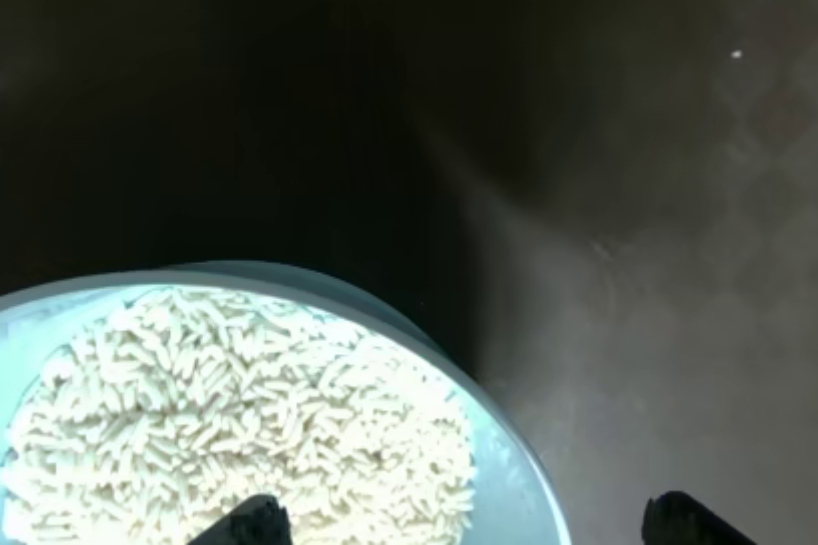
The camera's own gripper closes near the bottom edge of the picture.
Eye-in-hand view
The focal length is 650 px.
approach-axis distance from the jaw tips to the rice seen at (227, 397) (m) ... 0.040
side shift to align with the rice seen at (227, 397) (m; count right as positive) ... -0.047
